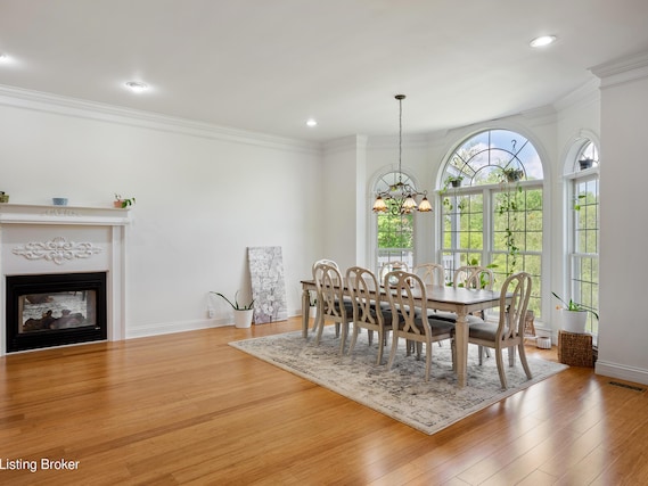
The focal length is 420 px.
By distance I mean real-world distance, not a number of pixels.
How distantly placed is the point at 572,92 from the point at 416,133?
8.01ft

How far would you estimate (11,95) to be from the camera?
4676 mm

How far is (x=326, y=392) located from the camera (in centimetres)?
363

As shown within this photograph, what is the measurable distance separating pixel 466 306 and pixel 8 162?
5.10 m

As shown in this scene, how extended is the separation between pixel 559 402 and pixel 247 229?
187 inches

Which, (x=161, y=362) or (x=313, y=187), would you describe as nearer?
(x=161, y=362)

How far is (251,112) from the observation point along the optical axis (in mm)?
5574

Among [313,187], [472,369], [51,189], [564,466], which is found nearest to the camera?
[564,466]

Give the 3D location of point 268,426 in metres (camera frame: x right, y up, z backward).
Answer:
(-0.39, -1.30, -2.97)

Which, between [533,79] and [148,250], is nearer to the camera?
[533,79]

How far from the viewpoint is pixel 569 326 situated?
448cm

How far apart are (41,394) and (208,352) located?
1707mm

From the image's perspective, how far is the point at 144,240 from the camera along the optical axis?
5.63 metres

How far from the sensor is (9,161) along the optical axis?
4703 mm

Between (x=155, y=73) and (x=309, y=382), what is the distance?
338 centimetres

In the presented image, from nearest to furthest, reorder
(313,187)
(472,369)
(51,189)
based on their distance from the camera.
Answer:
(472,369) < (51,189) < (313,187)

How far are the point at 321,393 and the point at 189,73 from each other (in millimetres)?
3323

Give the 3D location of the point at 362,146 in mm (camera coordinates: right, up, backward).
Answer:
(642, 1608, -7016)

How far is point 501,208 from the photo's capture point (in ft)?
19.7

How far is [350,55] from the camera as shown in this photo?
3.80 meters

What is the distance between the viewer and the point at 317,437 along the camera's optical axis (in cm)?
281

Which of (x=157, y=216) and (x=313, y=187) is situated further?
(x=313, y=187)

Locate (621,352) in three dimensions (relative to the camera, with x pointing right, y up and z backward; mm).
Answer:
(2773, -1020, -3970)
